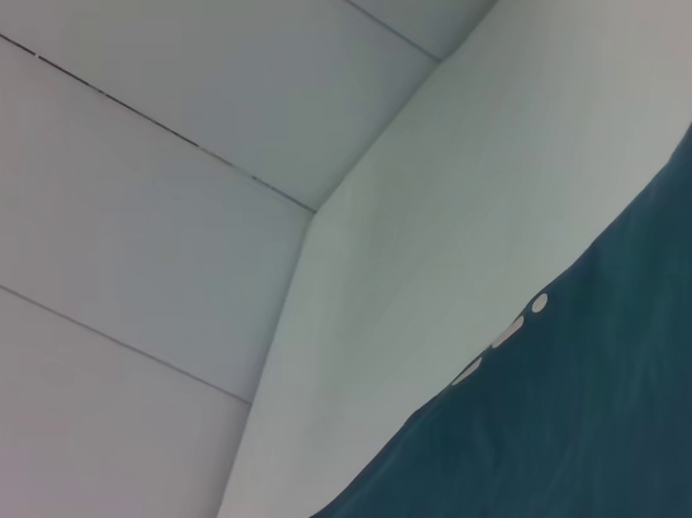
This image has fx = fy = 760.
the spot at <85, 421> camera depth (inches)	39.4
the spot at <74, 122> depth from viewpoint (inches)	47.0
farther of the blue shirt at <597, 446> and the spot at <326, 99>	spot at <326, 99>
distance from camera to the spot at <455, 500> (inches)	19.9
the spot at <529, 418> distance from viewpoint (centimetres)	47.6
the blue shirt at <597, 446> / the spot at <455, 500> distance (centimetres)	13.0
